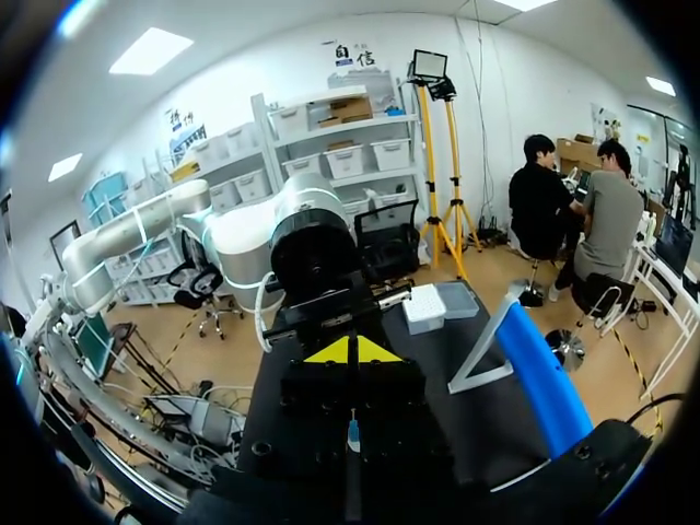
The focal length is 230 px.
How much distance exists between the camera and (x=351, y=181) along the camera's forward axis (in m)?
1.702

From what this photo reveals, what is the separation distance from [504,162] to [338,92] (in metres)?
1.911

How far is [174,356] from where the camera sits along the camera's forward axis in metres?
1.592

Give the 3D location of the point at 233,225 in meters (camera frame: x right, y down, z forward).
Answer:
(-0.172, -0.044, 0.295)

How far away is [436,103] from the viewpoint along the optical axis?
1.773 meters

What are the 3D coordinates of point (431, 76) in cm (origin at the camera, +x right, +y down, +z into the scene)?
(52.3, -123.1, 115.2)

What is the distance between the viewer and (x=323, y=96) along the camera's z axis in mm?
1420

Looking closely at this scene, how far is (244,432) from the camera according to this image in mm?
397

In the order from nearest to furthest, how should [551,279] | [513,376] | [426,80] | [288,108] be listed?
1. [513,376]
2. [426,80]
3. [288,108]
4. [551,279]

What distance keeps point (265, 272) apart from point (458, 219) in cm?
194.2

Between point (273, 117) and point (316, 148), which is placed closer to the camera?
point (273, 117)

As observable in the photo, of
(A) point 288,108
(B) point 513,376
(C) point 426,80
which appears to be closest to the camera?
(B) point 513,376

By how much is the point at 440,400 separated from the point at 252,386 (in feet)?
4.566

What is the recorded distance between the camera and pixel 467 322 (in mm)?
592

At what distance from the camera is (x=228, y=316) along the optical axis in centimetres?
201.8

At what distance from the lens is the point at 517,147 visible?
193.0 cm

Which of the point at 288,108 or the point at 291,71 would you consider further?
the point at 291,71

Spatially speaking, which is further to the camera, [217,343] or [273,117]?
[217,343]

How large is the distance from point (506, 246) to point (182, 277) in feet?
11.996

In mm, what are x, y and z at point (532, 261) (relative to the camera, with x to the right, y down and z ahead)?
(1798, 53, 1836)

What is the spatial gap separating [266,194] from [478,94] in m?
2.305

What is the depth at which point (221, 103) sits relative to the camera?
1.720m

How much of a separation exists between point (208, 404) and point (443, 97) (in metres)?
2.629
